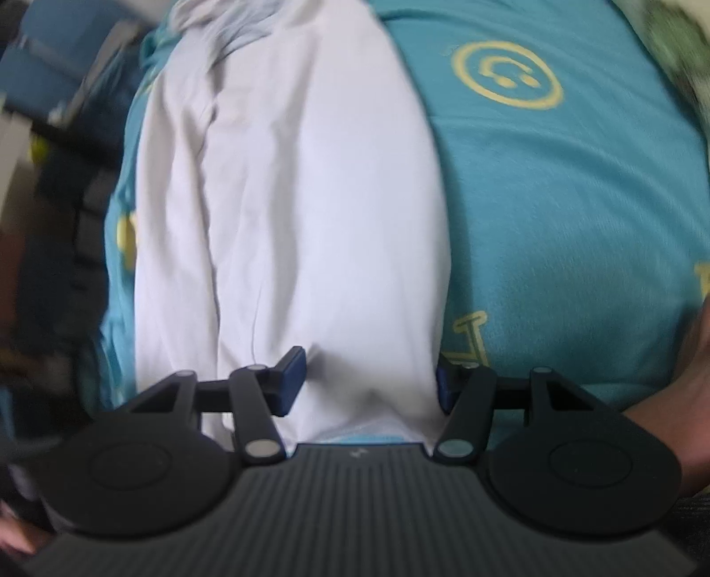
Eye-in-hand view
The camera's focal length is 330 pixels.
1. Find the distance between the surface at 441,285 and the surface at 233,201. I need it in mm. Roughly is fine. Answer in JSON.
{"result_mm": 171}
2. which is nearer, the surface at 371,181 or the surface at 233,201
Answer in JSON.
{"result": "surface at 371,181"}
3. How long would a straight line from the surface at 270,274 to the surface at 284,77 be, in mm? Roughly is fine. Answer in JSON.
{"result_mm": 163}
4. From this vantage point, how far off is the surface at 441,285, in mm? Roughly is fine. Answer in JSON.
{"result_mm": 142}
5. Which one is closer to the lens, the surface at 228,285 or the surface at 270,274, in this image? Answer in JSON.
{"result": "surface at 270,274"}
